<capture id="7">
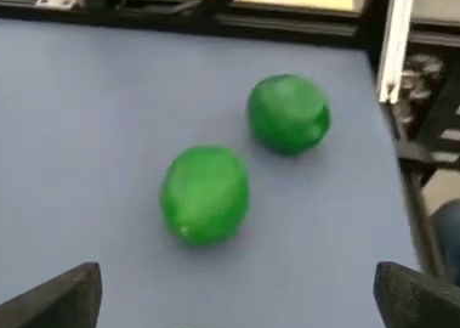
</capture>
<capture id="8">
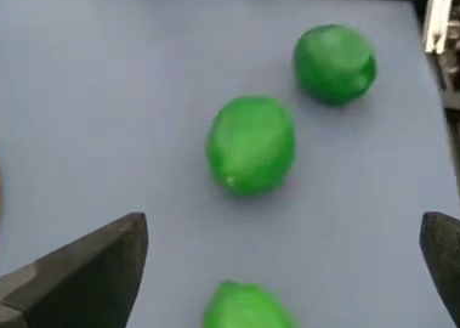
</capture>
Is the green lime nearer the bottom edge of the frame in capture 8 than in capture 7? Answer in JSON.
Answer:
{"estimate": "no"}
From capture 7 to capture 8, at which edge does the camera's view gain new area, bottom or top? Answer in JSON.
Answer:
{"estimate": "bottom"}
